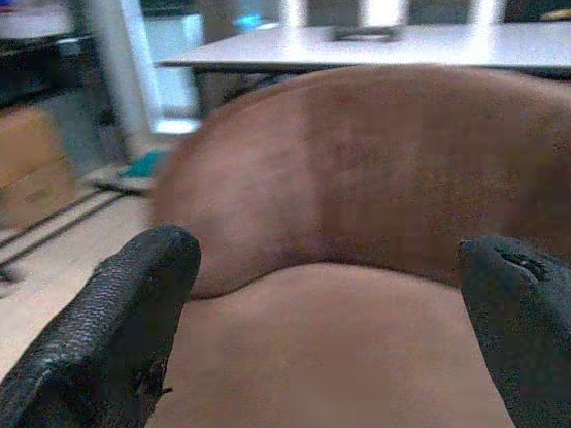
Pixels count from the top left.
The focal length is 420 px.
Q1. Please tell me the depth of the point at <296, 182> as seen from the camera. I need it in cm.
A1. 80 cm, roughly.

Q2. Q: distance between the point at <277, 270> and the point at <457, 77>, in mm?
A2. ~488 mm

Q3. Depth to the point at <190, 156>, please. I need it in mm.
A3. It's about 745 mm away.

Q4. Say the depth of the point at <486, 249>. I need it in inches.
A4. The depth is 4 in.

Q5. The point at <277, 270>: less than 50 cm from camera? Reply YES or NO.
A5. NO.

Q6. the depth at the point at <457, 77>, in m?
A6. Depth: 0.74 m.

